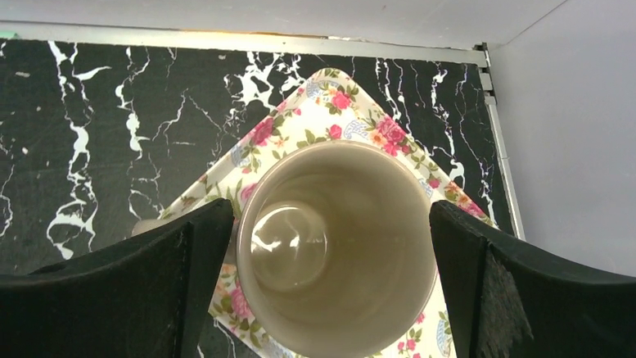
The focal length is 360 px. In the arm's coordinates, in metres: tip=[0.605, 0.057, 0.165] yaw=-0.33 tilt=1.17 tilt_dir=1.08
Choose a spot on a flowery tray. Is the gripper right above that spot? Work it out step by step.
Flowery tray: at (328, 111)
Where the gripper would land: (273, 234)
Error right in the image ~ 0.044 m
Error up in the image ~ 0.108 m
Image right, in the arm's axes = (cos(yaw), sin(yaw)) = (cos(-0.33), sin(-0.33)) = (0.946, -0.324)
Image up, in the arm's axes = (-sin(yaw), cos(yaw)) = (0.324, 0.946)
Move = error right * image right + error up * image up = 0.044 * (0.946, -0.324) + 0.108 * (0.324, 0.946) = (0.077, 0.088) m
Goal = tip + move = (0.605, 0.057) + (0.077, 0.088) = (0.682, 0.145) m
Distance to move = sqrt(0.077**2 + 0.088**2) = 0.117 m
Lined up (within 0.02 m)? 0.117 >= 0.02, so no
